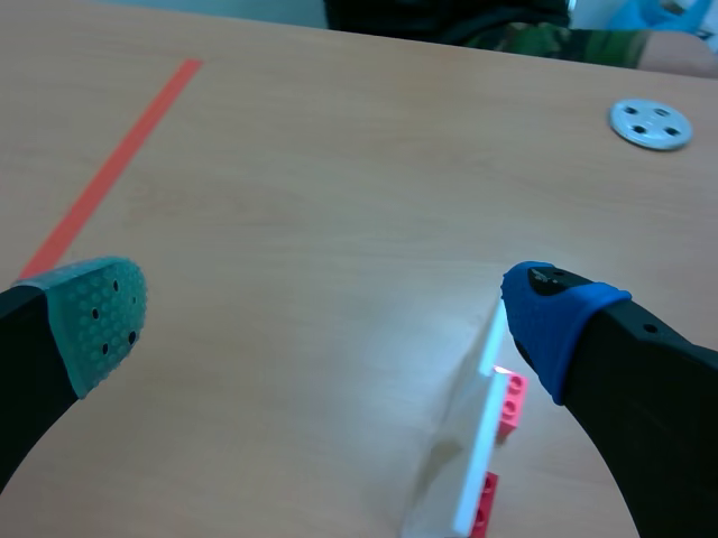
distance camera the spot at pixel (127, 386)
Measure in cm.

approx. 27.2 centimetres

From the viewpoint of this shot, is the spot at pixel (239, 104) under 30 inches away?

yes

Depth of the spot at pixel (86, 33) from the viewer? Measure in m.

approx. 0.506 metres

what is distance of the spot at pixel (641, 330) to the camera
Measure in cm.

approx. 7.4 centimetres

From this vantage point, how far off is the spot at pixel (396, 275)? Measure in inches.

approx. 12.6 inches

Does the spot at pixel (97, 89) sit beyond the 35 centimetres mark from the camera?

yes

